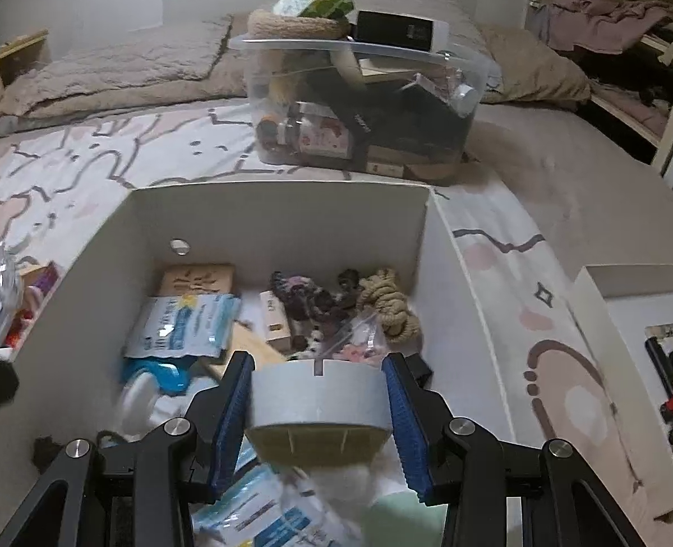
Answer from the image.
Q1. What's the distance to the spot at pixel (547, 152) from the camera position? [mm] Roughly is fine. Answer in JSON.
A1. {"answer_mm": 614}

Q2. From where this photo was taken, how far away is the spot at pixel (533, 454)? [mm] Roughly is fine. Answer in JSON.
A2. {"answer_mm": 69}

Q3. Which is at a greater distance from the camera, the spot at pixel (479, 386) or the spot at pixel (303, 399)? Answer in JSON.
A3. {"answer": "spot at pixel (479, 386)"}

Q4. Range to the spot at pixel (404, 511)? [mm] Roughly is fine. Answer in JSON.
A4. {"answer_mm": 179}

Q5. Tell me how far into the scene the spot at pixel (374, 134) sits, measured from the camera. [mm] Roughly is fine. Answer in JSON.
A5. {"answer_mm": 473}

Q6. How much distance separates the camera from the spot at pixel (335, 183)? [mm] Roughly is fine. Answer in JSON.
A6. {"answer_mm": 268}

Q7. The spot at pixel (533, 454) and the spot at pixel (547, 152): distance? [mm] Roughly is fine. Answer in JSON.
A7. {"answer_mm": 744}

